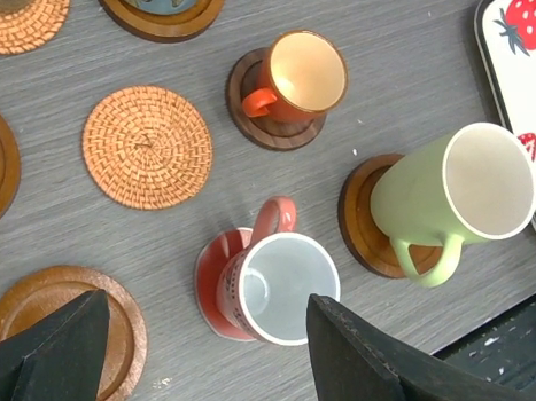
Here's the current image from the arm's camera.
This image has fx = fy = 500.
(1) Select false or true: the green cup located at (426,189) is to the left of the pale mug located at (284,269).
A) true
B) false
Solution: B)
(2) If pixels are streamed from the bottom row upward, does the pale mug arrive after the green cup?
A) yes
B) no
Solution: B)
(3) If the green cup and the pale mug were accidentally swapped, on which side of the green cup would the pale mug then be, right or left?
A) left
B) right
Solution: B)
